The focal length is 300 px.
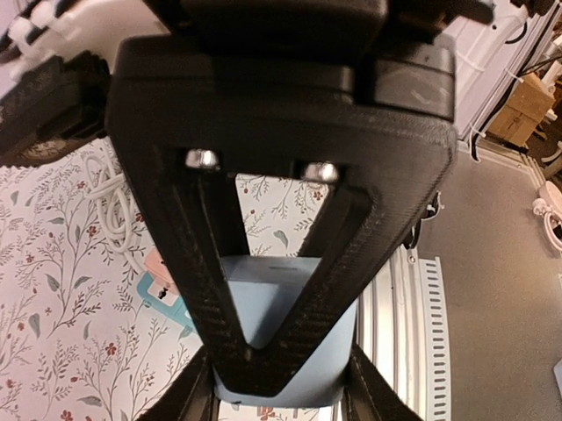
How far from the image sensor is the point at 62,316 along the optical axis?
0.282 meters

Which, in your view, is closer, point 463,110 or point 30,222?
point 30,222

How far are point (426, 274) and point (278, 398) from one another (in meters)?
0.374

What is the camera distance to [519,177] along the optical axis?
55.6 cm

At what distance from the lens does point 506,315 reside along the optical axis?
353 millimetres

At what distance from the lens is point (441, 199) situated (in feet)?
1.538

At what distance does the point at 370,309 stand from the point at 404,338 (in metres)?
0.060

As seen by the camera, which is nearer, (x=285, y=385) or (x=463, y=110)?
(x=285, y=385)

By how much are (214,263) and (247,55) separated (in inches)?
1.63

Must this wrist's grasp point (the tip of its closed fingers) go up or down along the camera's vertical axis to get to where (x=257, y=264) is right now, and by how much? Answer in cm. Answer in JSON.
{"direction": "up", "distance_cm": 3.5}

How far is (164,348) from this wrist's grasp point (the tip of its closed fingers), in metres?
0.254

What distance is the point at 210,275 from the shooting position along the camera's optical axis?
60 millimetres

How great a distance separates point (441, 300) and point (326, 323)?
383 mm

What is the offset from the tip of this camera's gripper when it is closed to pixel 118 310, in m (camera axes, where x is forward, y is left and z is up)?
(0.209, 0.188, -0.071)

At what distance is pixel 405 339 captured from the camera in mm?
325

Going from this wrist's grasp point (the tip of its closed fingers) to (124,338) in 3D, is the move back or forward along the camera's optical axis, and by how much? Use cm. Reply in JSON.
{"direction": "forward", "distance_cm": 19.2}

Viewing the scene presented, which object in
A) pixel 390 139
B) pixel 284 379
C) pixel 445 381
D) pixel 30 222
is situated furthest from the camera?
pixel 30 222

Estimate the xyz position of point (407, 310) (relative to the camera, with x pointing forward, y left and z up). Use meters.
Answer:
(0.346, -0.166, -0.134)

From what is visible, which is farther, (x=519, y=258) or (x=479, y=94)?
(x=479, y=94)

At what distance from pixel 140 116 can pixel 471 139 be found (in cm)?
71.1

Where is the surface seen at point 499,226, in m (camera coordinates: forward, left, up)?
(0.455, -0.413, -0.039)

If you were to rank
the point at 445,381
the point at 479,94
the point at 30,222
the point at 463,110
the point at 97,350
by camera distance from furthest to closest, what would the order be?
1. the point at 463,110
2. the point at 479,94
3. the point at 30,222
4. the point at 445,381
5. the point at 97,350

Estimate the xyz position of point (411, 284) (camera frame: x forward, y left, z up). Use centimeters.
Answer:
(37.0, -18.1, -10.7)

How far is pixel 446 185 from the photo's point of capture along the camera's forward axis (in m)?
0.491

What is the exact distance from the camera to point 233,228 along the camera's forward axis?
101 millimetres

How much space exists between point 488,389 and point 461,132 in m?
0.534

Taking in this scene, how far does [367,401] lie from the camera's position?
6.3cm
